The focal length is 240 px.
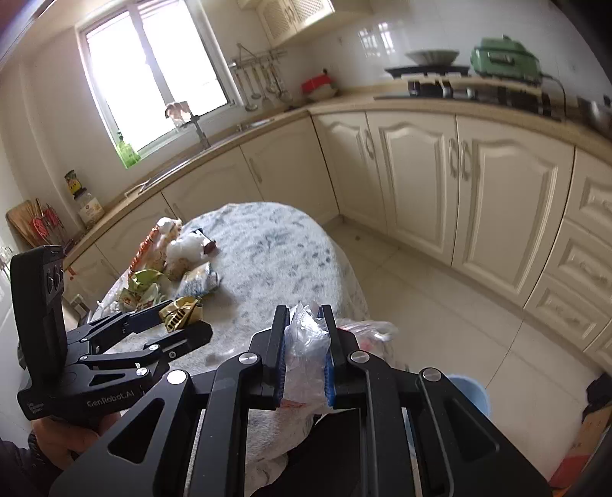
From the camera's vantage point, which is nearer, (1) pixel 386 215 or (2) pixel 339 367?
(2) pixel 339 367

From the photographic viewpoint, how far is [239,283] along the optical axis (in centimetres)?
31.1

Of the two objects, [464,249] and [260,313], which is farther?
[464,249]

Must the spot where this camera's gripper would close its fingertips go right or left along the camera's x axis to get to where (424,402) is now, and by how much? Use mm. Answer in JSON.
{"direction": "right", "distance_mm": 38}

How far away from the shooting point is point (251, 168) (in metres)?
1.101

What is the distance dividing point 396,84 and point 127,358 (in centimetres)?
164.6

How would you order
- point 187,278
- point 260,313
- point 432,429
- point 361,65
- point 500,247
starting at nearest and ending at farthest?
point 432,429
point 260,313
point 187,278
point 500,247
point 361,65

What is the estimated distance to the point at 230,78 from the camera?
1295 millimetres

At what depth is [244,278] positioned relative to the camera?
31.7cm

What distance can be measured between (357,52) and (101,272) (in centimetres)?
201.6

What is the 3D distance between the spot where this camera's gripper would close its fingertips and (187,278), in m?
0.252

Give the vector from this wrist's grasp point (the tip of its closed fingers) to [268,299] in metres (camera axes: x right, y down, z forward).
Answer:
(-0.039, 0.020, 0.143)

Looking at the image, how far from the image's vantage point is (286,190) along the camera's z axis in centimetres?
124.9

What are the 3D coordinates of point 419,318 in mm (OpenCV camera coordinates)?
(505, 286, 885)

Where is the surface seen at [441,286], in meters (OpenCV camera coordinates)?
(0.654, 0.163, 0.949)

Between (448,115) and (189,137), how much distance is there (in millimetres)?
1459

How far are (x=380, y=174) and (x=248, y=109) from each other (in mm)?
1073

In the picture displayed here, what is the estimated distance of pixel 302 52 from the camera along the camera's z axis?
4.557 feet

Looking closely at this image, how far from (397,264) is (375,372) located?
3.872ft

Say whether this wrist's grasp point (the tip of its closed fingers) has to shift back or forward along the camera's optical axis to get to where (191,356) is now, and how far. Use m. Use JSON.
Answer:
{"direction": "forward", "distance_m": 0.109}

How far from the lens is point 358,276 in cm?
118.1

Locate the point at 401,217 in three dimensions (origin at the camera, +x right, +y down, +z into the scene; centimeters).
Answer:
(48.1, -16.3, 105.4)

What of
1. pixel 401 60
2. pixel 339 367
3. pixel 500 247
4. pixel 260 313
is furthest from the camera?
pixel 401 60

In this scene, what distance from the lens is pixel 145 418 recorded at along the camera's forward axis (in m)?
0.046

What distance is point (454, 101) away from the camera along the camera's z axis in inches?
20.31

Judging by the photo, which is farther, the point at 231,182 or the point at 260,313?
the point at 231,182

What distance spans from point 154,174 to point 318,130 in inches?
42.30
